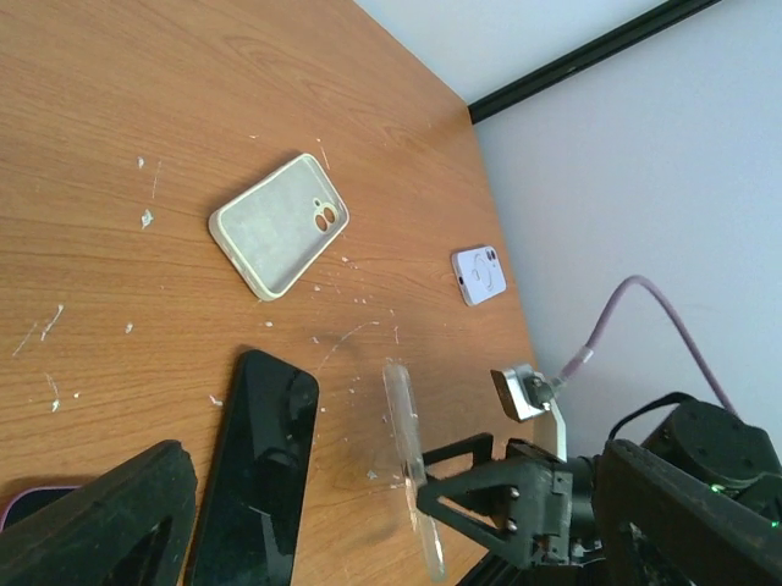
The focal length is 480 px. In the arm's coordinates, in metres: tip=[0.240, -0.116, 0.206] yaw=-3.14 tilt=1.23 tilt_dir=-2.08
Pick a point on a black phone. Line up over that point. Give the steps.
Black phone: pixel (246, 536)
Going straight down, the gripper lands at: (0, 521)
Gap right in the picture ≈ 0.125 m
Gap up in the picture ≈ 0.001 m
Picture right, in the arm's axes = (cos(yaw), sin(yaw)) = (cos(-3.14), sin(-3.14)) = (-1.000, -0.002)
Picture up, in the arm's axes = (-sin(yaw), cos(yaw)) = (0.002, -1.000)
Move = gap right × picture right + gap up × picture up = 0.125 × (-1.000, -0.002) + 0.001 × (0.002, -1.000) = (-0.125, -0.001) m
New position = tip + move = (0.240, -0.116) + (-0.125, -0.001) = (0.115, -0.117) m
Distance to move = √((-0.125)² + (-0.001)²) = 0.125 m
Lined up to begin with (within 0.02 m)? 0.125 ≥ 0.02, so no
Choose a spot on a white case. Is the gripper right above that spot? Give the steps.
White case: pixel (266, 231)
Going straight down, the gripper lands at: (0, 521)
Gap right in the picture ≈ 0.101 m
Gap up in the picture ≈ 0.213 m
Picture right, in the arm's axes = (cos(yaw), sin(yaw)) = (cos(-3.14), sin(-3.14)) = (-1.000, -0.002)
Picture up, in the arm's axes = (-sin(yaw), cos(yaw)) = (0.002, -1.000)
Move = gap right × picture right + gap up × picture up = 0.101 × (-1.000, -0.002) + 0.213 × (0.002, -1.000) = (-0.101, -0.213) m
New position = tip + move = (0.240, -0.116) + (-0.101, -0.213) = (0.139, -0.329) m
Distance to move = √((-0.101)² + (-0.213)²) = 0.236 m
Lined up (within 0.02 m)? 0.236 ≥ 0.02, so no
